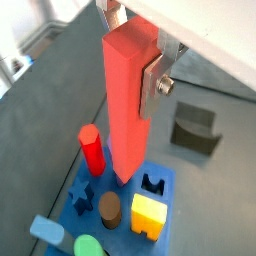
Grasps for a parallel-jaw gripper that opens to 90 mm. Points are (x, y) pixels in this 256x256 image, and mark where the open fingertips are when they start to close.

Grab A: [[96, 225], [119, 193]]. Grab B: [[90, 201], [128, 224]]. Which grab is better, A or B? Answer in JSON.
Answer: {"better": "A", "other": "blocked"}

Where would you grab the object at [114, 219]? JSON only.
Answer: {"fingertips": [[105, 237], [115, 189]]}

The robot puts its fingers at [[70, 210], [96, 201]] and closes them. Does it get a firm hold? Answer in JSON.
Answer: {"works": true}

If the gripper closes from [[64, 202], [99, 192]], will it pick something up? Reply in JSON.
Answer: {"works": true}

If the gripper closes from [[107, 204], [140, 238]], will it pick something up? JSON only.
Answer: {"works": false, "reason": "slips"}

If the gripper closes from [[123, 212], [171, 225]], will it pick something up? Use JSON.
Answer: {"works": true}

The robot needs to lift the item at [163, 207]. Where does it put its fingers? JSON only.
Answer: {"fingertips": [[128, 204], [168, 226]]}

